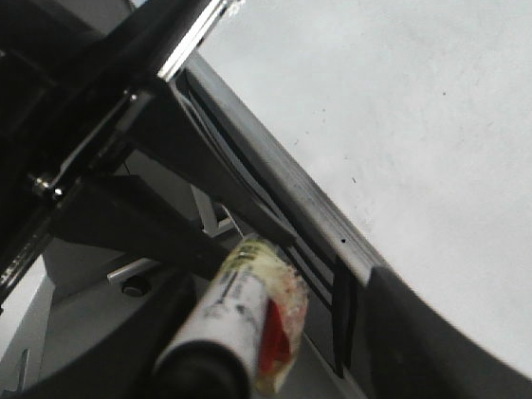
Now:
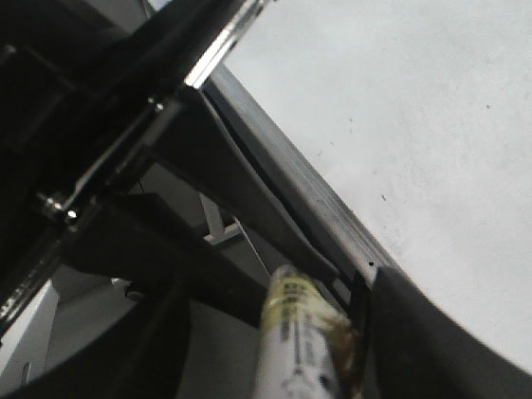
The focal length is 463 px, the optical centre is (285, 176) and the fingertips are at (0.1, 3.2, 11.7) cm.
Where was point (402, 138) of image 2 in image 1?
[369, 125]
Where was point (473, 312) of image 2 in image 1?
[433, 279]
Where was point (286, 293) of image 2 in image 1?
[239, 252]
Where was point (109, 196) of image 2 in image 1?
[92, 177]
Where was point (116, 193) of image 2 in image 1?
[98, 175]
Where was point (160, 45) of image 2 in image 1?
[133, 45]
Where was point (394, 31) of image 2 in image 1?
[361, 27]
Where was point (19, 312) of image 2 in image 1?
[16, 280]
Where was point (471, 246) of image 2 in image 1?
[431, 220]
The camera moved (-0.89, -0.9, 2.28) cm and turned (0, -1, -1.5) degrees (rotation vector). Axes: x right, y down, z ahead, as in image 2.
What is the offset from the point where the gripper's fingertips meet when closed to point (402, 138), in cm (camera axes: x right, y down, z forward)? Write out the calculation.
Match in image 1: (369, 125)
Lens distortion: small
With the camera's turn undone = (369, 125) rotated by (0, 1, 1.5) degrees = (379, 127)
Disparity in x = 379 − 402 = -23 px
Pixels from centre = 379 − 285 = 94 px
Depth = (focal length × move right − pixels from centre × move ahead) / disparity = (463 × (-0.89) − 94 × 2.28) / (-23) = (-412.07 − 214.32) / (-23) = -626.39 / (-23) = 27.2 cm
Right of the camera = (x − centre x) × depth / focal length = (402 − 285) × 27.2 / 463 = 6.9 cm
Down from the camera = (y − centre y) × depth / focal length = (138 − 176) × 27.2 / 463 = -2.2 cm
Offset = (right, down, depth) − fingertips = (6.9, -2.2, 27.2) − (0.1, 3.2, 11.7) = (6.8, -5.4, 15.5) cm
Would closing now pinch that exact spot? no
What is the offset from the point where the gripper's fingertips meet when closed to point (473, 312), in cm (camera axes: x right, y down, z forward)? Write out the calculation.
Match in image 1: (433, 279)
Lens distortion: small
With the camera's turn undone = (433, 279) rotated by (0, 1, 1.5) degrees = (439, 284)
Disparity in x = 439 − 473 = -34 px
Pixels from centre = 439 − 285 = 154 px
Depth = (focal length × move right − pixels from centre × move ahead) / disparity = (463 × (-0.89) − 154 × 2.28) / (-34) = (-412.07 − 351.12) / (-34) = -763.19 / (-34) = 22.4 cm
Right of the camera = (x − centre x) × depth / focal length = (473 − 285) × 22.4 / 463 = 9.1 cm
Down from the camera = (y − centre y) × depth / focal length = (312 − 176) × 22.4 / 463 = 6.6 cm
Offset = (right, down, depth) − fingertips = (9.1, 6.6, 22.4) − (0.1, 3.2, 11.7) = (9.0, 3.4, 10.7) cm
Would closing now pinch that exact spot? no
